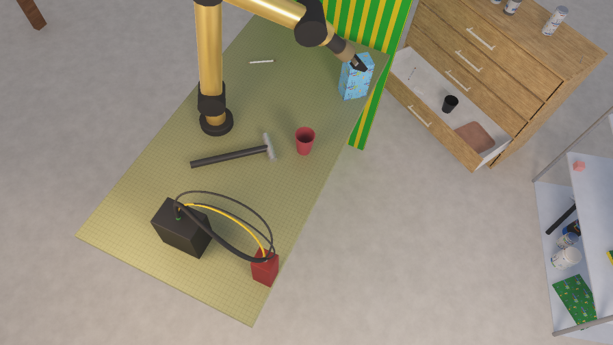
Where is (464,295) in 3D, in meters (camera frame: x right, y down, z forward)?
(0.790, 0.612, 2.069)

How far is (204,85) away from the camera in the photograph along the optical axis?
1287 millimetres

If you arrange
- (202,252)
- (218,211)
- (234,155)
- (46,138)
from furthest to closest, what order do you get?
(46,138) > (234,155) > (202,252) > (218,211)

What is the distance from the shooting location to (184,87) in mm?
2624

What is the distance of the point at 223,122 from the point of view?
4.814ft

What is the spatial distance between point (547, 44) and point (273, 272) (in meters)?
1.673

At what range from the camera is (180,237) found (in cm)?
113.1

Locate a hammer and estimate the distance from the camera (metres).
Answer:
(239, 154), 1.420 metres

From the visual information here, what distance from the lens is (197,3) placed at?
101.1 centimetres

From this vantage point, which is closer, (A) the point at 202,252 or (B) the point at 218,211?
(B) the point at 218,211

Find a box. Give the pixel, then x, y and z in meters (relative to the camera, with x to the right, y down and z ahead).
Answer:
[355,79], at (0.177, -0.339, 1.504)

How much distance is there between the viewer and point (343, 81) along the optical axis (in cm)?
154.8

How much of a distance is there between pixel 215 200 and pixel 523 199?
184.2 centimetres

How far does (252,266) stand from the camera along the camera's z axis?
111.3 cm

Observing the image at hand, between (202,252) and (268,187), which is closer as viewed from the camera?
(202,252)

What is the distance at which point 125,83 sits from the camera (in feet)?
8.573

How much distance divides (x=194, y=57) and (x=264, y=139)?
5.170 ft

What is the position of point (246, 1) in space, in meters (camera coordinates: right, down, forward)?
(-0.149, -0.427, 1.033)

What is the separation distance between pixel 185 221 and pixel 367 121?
4.424 feet

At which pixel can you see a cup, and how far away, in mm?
(304, 137), 1454 mm
